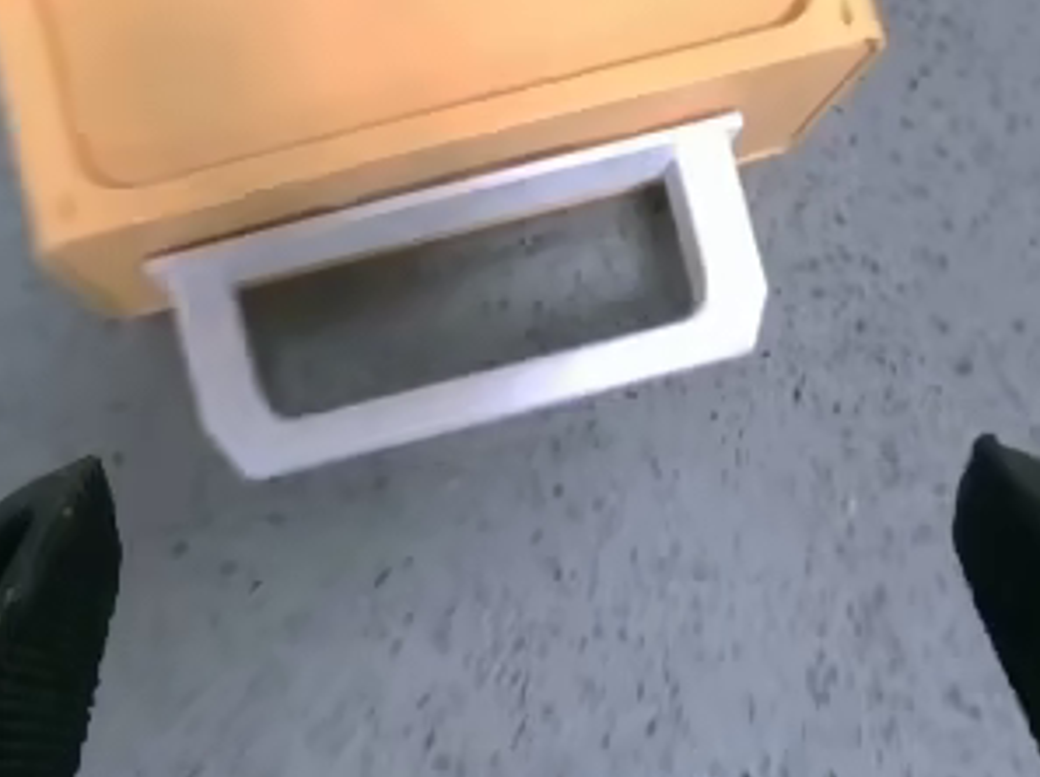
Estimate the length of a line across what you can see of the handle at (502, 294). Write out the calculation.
Actual size ≈ 14.5 cm
Opposite edges: (189, 373), (750, 232)
Size in the image = √((750 - 189)² + (373 - 232)²) = 578 px
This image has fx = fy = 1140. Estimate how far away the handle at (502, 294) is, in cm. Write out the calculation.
Distance from the camera = focal length × actual size / size in the image = 1140 × 14.5 / 578 = 28.6 cm
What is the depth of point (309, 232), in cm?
27.3
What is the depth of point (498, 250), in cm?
32.6
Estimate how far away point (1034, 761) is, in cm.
32.4
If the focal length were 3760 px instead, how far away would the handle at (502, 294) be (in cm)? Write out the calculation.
Distance from the camera = focal length × actual size / size in the image = 3760 × 14.5 / 578 = 94.3 cm
